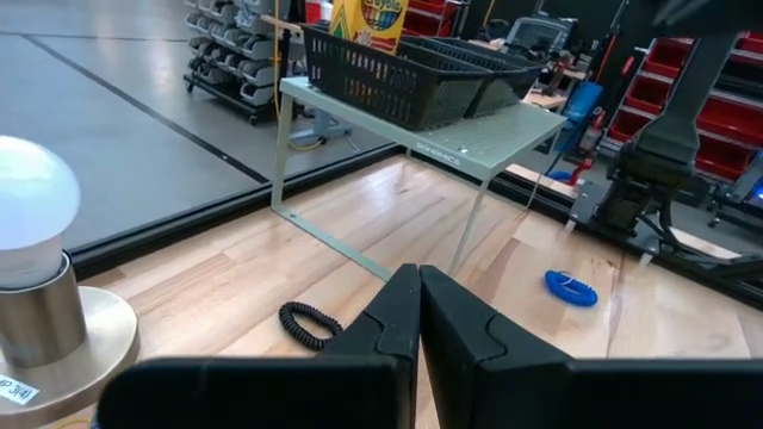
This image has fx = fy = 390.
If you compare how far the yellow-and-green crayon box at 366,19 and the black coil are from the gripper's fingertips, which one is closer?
The black coil
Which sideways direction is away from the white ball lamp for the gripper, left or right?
Right
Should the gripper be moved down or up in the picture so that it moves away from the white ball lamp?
Up
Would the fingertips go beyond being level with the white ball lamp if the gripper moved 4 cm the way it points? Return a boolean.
False
